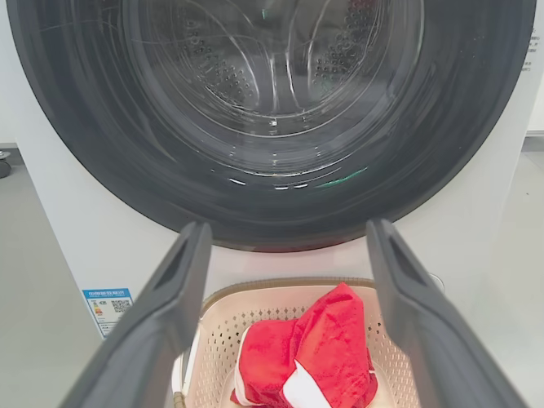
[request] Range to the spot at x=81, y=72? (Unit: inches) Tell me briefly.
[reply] About 15.0 inches.
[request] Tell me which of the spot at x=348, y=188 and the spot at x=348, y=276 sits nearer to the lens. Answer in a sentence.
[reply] It's the spot at x=348, y=188.
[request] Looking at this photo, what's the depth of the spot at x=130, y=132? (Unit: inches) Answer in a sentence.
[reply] It's roughly 16.4 inches from the lens.
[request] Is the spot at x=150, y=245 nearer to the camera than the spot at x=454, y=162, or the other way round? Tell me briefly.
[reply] The spot at x=454, y=162, I think.
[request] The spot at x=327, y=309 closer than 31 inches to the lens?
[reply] yes
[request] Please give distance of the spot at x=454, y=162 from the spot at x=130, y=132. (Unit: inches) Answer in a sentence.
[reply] They're about 13.5 inches apart.
